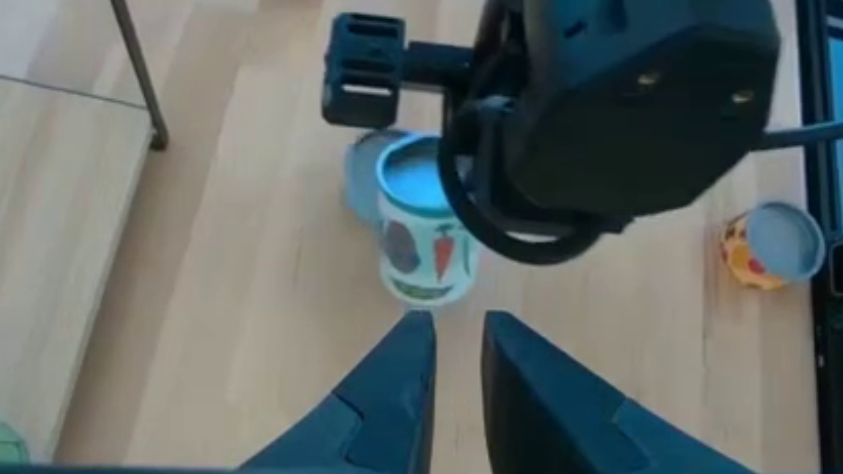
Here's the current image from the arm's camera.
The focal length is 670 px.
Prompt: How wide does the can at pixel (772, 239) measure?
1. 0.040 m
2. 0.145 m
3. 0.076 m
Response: 3

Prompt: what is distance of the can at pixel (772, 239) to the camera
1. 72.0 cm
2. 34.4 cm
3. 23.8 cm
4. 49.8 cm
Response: 4

